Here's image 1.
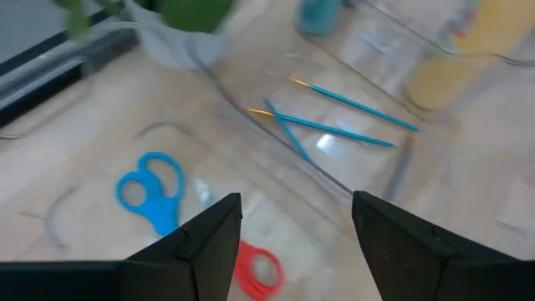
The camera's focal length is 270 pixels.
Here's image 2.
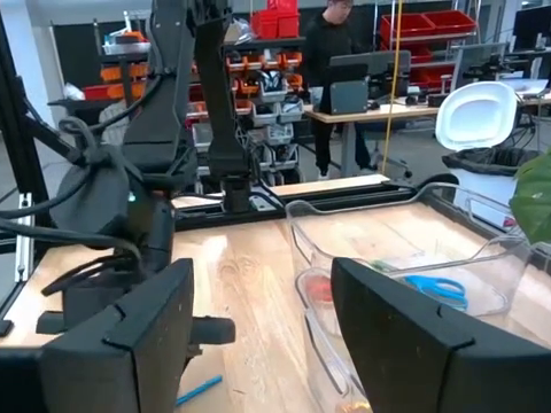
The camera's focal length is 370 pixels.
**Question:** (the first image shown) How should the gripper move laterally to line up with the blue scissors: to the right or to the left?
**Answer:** left

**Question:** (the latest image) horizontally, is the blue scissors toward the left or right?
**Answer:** right

